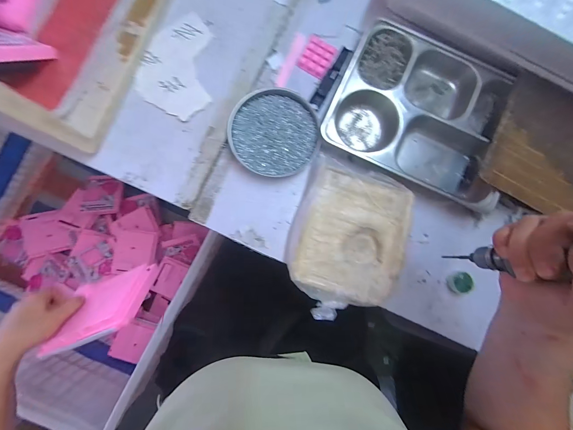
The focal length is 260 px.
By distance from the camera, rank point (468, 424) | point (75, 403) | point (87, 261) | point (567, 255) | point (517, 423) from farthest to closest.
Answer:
point (87, 261)
point (75, 403)
point (468, 424)
point (517, 423)
point (567, 255)

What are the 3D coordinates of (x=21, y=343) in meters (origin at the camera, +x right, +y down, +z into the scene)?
(-0.360, 0.175, 0.360)

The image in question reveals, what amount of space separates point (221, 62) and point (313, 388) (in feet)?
1.556

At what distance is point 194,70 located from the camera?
0.421m

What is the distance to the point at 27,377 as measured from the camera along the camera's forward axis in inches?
26.19

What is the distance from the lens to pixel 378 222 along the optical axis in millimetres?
395

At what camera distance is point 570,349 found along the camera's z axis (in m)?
0.225

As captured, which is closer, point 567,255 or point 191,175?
point 567,255

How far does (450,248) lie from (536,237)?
0.801 ft

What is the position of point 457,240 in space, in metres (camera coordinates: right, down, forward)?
(0.275, 0.041, 0.427)

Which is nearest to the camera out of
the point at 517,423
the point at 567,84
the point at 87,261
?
the point at 517,423

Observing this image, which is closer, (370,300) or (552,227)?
(552,227)

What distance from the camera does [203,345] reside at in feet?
1.441

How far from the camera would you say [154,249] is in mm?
942

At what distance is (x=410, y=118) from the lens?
1.305 ft

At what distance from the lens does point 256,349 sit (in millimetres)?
425

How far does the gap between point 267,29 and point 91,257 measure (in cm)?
93.4

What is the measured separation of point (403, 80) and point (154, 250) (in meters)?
0.905

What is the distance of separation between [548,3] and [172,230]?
1.096 metres

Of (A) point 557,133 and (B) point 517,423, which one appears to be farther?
(A) point 557,133

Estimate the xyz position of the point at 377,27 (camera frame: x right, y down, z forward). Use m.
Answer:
(0.139, -0.289, 0.407)

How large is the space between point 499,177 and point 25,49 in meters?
0.674

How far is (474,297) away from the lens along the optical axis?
410mm
